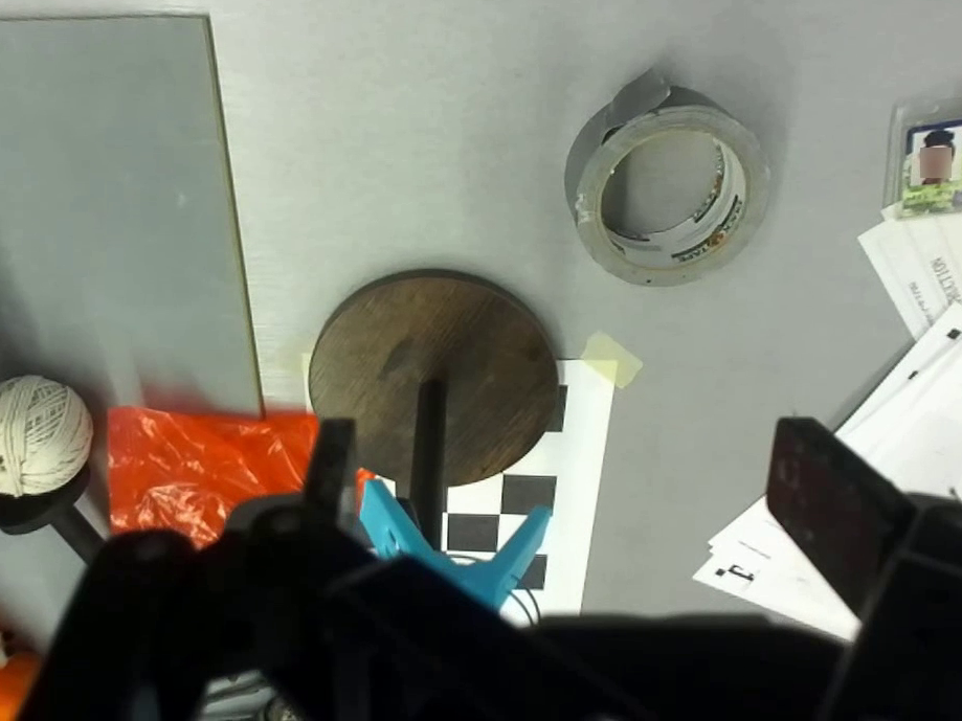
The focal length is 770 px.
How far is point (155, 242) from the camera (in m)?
0.490
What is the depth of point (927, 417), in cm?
52.0
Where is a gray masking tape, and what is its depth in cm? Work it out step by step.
Pixel: (656, 258)
Edge pixels: (585, 125), (739, 249)
Apparent span = sqrt((739 - 585)**2 + (249 - 125)**2) = 198 px
Actual span ~ 10.7 cm
Depth = focal length * actual span / apparent span = 770 * 10.7 / 198 = 41.6 cm
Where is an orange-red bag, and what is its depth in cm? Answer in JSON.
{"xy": [196, 463], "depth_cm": 54.5}
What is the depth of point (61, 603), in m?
0.659
